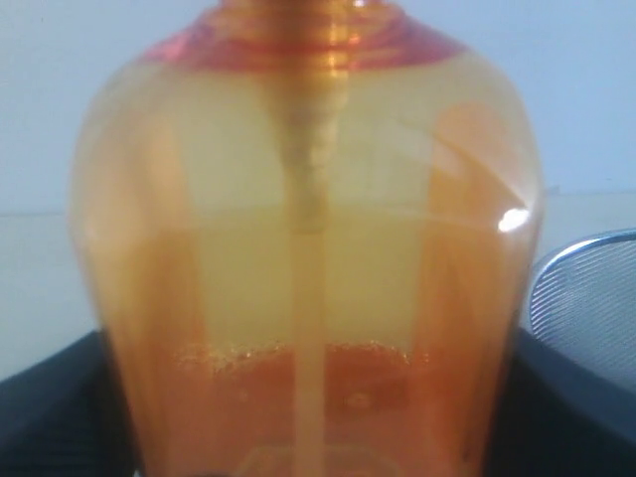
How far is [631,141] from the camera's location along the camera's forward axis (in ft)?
1.535

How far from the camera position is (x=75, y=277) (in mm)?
408

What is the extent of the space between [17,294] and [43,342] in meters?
0.076

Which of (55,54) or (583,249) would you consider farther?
(55,54)

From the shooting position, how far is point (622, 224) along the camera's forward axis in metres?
0.440

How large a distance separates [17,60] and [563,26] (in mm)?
474

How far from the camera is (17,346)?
1.102 ft

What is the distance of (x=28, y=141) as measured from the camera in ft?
1.580

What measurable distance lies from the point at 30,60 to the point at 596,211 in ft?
1.757

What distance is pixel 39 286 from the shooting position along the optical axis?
398 mm

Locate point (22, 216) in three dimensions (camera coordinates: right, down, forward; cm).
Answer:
(-30.7, 0.0, 51.7)

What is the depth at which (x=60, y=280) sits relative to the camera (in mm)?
404

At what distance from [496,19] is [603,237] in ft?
0.698

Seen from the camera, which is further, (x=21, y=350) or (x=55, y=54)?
(x=55, y=54)

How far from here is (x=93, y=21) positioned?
422 mm

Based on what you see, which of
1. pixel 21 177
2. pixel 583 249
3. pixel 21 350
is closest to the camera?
pixel 583 249

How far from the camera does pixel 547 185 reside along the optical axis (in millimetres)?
489

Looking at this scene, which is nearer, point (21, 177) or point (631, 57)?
point (631, 57)

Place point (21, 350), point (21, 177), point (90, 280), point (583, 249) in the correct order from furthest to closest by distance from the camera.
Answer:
point (21, 177)
point (90, 280)
point (21, 350)
point (583, 249)

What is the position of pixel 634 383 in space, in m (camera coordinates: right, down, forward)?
(0.171, 0.089, 0.264)

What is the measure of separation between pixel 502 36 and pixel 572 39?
0.198ft

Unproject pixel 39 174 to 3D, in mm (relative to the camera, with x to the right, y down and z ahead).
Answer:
(-279, -42, 499)

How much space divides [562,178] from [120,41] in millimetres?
433
